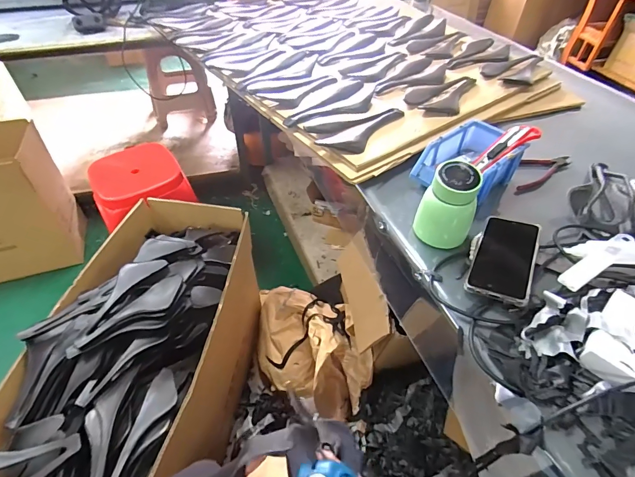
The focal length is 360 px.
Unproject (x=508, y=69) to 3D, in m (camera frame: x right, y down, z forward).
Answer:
(0.500, -0.444, 0.963)

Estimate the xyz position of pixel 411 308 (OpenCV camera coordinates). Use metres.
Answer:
(0.204, 0.152, 0.798)

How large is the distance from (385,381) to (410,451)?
0.577ft

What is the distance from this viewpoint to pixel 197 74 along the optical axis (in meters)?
2.17

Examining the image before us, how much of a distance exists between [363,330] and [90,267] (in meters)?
0.71

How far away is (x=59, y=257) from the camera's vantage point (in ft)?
5.91

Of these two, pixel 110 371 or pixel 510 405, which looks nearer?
pixel 510 405

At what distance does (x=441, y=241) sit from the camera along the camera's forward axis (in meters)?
0.59

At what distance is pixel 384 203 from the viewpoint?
0.67 meters

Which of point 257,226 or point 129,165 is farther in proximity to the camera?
point 257,226

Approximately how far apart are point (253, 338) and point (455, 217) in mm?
949

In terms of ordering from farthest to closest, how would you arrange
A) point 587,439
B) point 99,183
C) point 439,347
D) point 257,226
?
point 257,226, point 99,183, point 439,347, point 587,439

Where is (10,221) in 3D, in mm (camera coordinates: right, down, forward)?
(-1367, -77, 1557)

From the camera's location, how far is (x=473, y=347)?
0.47 metres

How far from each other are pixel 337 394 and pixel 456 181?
30.98 inches

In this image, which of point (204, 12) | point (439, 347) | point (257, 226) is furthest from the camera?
point (257, 226)

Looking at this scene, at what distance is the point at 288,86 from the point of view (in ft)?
2.88

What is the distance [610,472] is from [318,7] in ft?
5.04

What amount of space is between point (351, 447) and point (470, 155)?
83.4 centimetres

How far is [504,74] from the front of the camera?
947mm

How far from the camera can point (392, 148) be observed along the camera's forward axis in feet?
2.33

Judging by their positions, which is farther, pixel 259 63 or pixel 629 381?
pixel 259 63

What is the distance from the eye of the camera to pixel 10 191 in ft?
5.01
